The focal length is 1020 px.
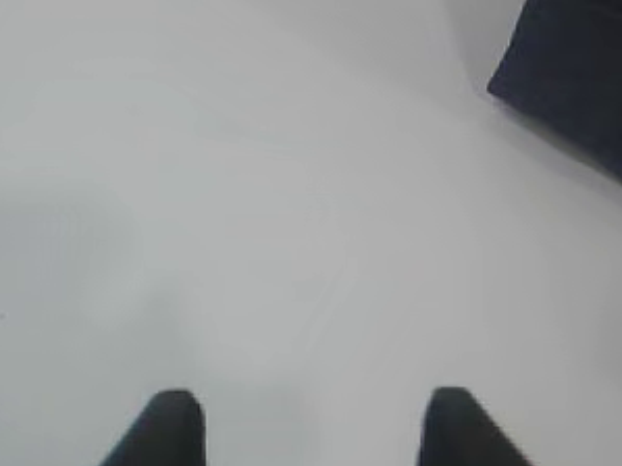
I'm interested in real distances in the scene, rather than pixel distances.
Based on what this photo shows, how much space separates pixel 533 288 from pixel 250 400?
0.409 ft

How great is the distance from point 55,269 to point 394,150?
15.8 centimetres

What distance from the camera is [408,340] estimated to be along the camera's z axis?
0.407 m

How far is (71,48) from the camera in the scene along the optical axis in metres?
0.496

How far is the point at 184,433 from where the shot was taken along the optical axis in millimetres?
104

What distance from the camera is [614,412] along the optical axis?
0.390m

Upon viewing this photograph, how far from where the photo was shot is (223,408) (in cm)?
38.9

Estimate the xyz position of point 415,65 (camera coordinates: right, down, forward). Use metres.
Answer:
(0.050, -0.081, 0.493)

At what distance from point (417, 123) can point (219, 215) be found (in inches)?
4.07

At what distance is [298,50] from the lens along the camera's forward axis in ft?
1.632

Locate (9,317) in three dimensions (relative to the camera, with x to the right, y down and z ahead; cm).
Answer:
(-12.1, 3.4, 41.0)

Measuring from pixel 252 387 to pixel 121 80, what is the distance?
0.572 feet

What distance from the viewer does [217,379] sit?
1.297ft

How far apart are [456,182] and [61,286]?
176 millimetres

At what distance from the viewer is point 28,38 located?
0.499m

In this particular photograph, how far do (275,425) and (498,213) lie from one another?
0.136m

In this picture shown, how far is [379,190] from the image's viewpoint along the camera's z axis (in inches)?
17.70

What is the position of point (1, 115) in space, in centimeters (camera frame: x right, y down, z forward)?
(-14.3, -5.4, 47.0)
